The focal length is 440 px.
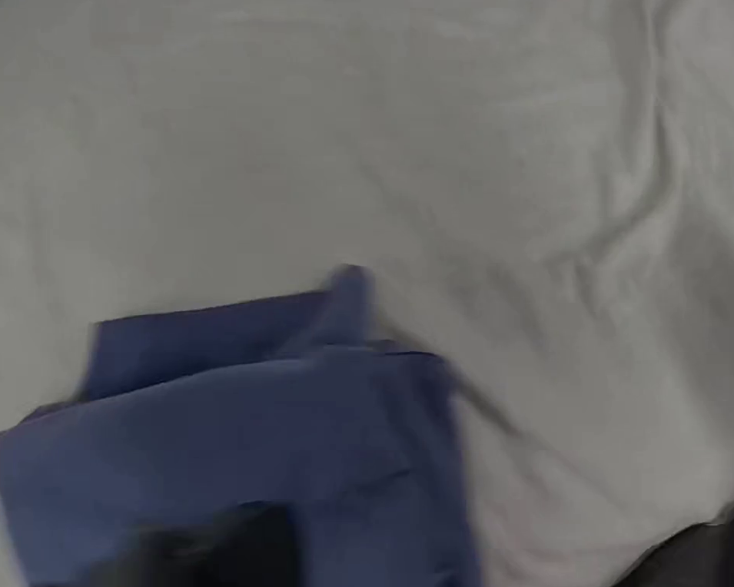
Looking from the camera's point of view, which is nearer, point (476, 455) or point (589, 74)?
point (476, 455)

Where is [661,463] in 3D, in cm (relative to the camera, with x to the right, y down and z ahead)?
(15.8, 9.8, 19.2)

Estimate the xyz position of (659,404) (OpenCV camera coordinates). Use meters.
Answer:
(0.164, 0.066, 0.205)

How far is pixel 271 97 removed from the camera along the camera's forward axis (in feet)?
1.036

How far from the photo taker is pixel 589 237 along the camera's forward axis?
0.251 metres

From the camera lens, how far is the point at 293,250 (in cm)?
25.9

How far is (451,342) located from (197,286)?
5.95 inches

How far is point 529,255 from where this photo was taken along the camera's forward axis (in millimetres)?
249

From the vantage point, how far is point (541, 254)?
249mm

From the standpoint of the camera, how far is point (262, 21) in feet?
1.205

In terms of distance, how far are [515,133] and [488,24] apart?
152mm

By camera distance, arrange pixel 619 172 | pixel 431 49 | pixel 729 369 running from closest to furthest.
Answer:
pixel 729 369 → pixel 619 172 → pixel 431 49

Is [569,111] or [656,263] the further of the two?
[569,111]

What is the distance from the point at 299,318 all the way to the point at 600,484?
184 millimetres

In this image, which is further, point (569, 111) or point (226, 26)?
point (226, 26)

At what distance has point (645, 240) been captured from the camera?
248mm

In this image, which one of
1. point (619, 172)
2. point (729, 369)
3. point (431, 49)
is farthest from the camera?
point (431, 49)

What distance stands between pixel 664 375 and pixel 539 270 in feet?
0.330

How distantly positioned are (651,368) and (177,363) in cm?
26.9

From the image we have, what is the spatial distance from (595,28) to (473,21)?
0.445ft

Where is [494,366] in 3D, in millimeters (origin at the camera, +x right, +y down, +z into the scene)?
(67, 39, 224)

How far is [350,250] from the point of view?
256mm

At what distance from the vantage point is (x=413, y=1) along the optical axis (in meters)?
0.375
